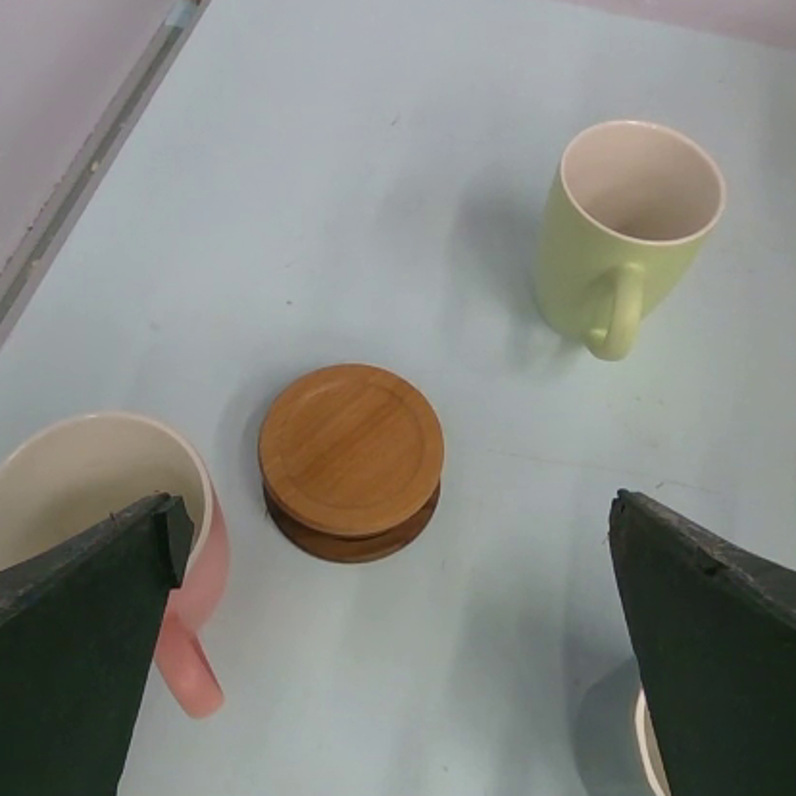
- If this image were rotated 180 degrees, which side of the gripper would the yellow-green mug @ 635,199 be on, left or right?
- Left.
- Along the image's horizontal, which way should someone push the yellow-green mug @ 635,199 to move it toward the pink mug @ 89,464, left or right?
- Left.
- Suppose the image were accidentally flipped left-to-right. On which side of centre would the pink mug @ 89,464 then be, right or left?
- Right.
